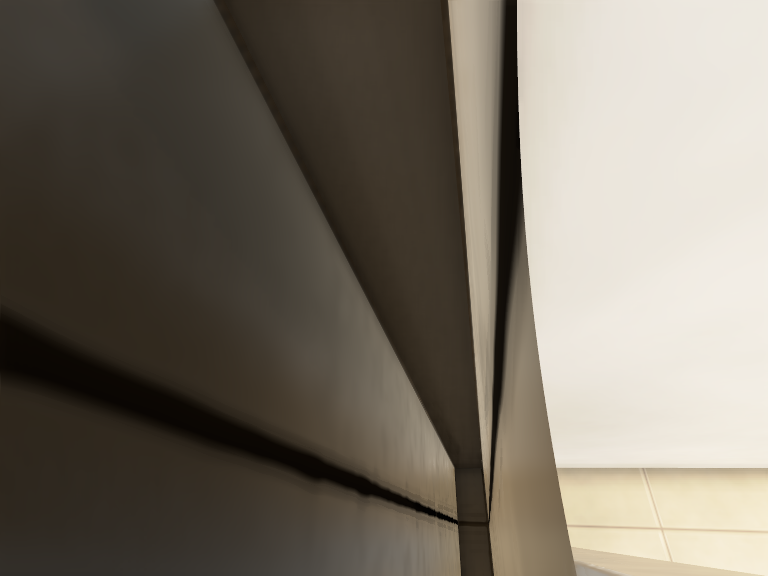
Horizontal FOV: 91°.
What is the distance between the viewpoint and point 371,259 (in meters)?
0.195

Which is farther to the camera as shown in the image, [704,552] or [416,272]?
[704,552]

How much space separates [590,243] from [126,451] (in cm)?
18.9

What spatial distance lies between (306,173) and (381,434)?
0.517 ft

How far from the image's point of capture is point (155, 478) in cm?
6.7

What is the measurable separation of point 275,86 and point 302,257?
0.185ft

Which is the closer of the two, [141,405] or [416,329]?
[141,405]

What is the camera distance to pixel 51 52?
2.23 inches

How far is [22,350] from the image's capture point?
49 millimetres

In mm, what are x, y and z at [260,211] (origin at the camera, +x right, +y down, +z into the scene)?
(-37, -23, 113)

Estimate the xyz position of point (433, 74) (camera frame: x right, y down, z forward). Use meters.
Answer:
(0.015, -0.065, 0.115)

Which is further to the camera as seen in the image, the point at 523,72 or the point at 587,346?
the point at 587,346

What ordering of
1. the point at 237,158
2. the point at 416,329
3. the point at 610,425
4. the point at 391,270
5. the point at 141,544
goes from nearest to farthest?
the point at 141,544 < the point at 237,158 < the point at 391,270 < the point at 416,329 < the point at 610,425

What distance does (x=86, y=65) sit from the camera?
0.204 ft

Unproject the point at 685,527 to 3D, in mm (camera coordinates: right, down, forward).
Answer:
(535, 425, 672)

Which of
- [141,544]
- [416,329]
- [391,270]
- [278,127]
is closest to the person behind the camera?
[141,544]

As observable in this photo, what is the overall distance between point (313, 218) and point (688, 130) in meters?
0.137

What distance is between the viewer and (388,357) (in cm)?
26.8

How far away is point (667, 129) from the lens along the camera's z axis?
12.8 centimetres

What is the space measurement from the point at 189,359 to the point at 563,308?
0.214 meters

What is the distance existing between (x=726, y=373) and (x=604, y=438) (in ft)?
0.847

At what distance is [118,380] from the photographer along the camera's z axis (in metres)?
0.062

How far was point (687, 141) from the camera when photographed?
0.433ft
